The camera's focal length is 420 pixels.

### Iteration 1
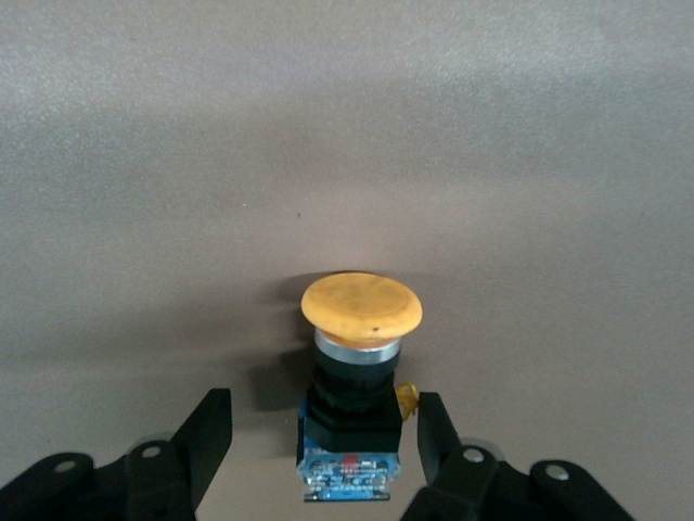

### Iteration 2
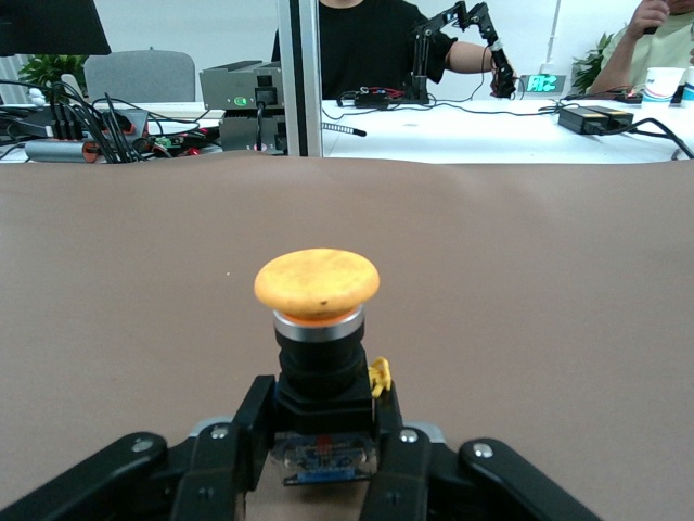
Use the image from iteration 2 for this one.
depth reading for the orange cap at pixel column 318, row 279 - 12.6 cm
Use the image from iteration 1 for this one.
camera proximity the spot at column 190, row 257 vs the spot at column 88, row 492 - the spot at column 88, row 492
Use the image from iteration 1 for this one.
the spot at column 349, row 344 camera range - 12.9 cm
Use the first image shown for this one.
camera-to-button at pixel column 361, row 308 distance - 12.9 cm
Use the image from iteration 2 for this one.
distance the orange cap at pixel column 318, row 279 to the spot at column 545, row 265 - 22.7 cm
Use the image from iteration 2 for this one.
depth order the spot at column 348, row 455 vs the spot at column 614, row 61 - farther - the spot at column 614, row 61
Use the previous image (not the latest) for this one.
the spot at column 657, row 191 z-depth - 15.1 cm
